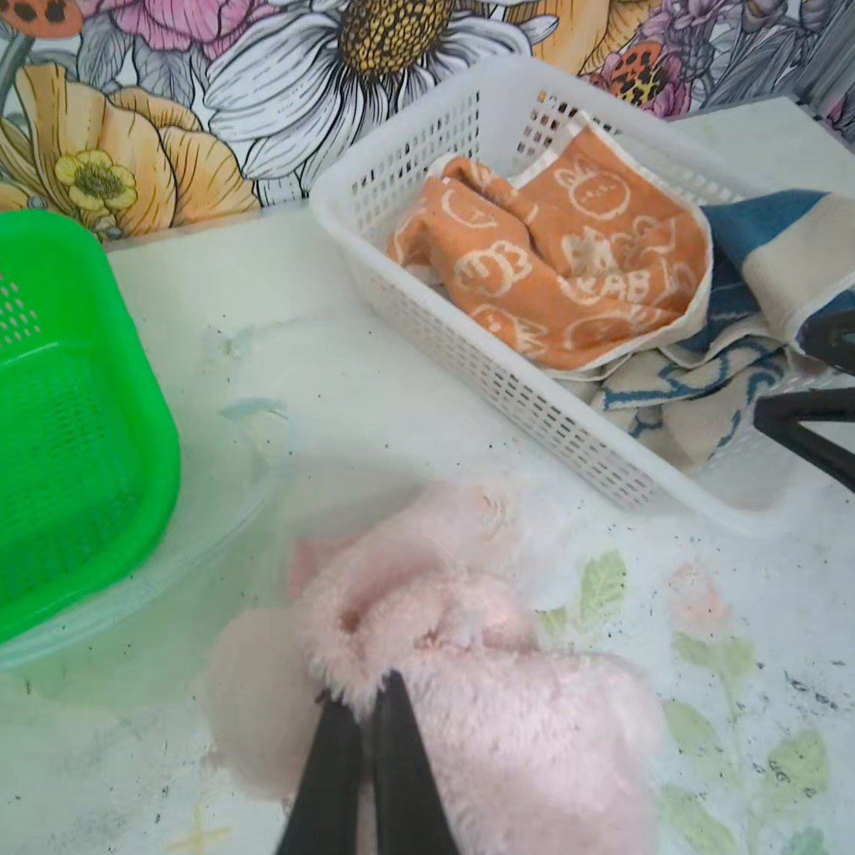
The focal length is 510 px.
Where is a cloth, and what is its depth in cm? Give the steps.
Location: (565, 253)
Endpoints: (449, 158), (686, 335)
Size in pixels = √((686 - 449)² + (335 - 158)²) = 296 px
Physical size ≈ 21.7 cm
Depth = focal length · physical size / size in pixels = 510 · 21.7 / 296 = 37.4 cm
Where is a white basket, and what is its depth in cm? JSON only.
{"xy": [494, 115], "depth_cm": 46.2}
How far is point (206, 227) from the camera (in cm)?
50.6
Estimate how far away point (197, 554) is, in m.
0.347
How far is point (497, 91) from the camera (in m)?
0.450
